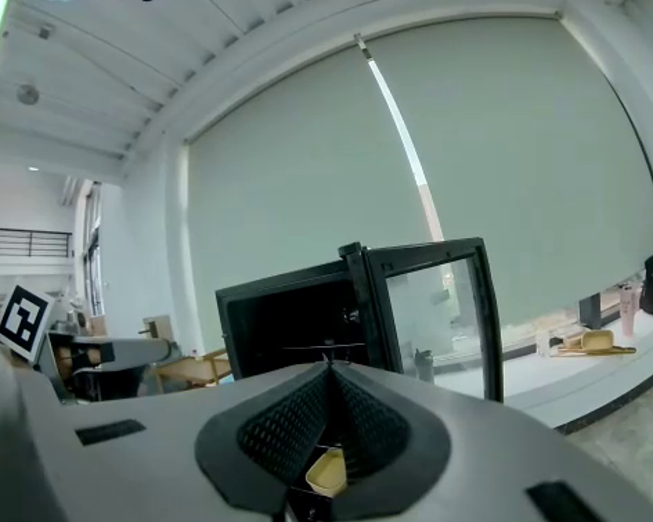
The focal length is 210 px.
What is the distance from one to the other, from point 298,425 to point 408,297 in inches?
11.35

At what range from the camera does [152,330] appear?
1.342m

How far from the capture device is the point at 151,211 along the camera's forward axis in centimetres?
154.9

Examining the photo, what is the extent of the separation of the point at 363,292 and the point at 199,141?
215.4 centimetres

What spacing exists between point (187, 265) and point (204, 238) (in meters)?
0.278

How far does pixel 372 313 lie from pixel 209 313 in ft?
5.146

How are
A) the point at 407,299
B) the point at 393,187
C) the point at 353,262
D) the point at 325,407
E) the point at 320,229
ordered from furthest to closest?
the point at 320,229 > the point at 393,187 > the point at 407,299 > the point at 353,262 > the point at 325,407

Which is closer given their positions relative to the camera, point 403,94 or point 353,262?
point 353,262

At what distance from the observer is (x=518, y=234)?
786 millimetres

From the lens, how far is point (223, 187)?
1.441 metres

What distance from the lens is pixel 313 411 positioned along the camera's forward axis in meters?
0.090

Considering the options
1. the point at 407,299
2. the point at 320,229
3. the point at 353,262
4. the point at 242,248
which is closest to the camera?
the point at 353,262

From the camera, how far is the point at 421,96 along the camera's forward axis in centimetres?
94.4

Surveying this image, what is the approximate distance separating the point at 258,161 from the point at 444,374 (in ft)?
4.955

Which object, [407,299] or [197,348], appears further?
[197,348]

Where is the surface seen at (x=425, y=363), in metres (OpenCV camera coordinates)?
(0.169, 0.178, 0.321)

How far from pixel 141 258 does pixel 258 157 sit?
4.782ft

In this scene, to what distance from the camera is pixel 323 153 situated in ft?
3.782

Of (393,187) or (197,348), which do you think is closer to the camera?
(393,187)

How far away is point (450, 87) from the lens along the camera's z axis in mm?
878

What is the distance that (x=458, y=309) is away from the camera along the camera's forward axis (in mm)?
402

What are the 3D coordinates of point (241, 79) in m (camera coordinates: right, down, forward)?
(-0.696, -1.458, 1.295)

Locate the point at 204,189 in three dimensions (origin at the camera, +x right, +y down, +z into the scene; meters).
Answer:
(-1.011, -0.587, 1.531)
